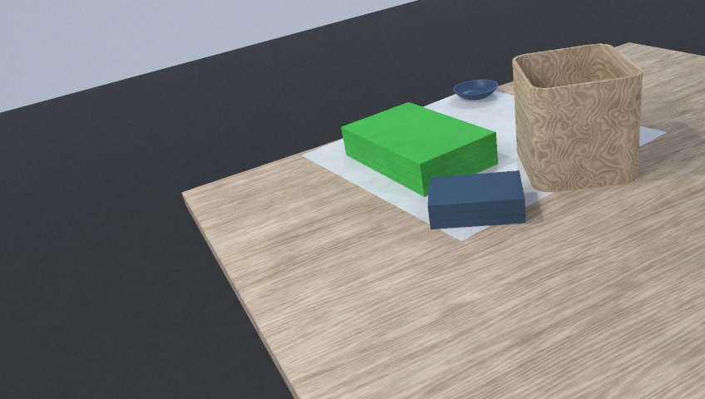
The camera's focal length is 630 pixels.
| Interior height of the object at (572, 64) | 15cm |
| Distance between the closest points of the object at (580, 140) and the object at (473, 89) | 23cm |
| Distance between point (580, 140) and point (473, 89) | 49cm |
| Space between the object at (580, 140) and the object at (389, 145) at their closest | 4cm |
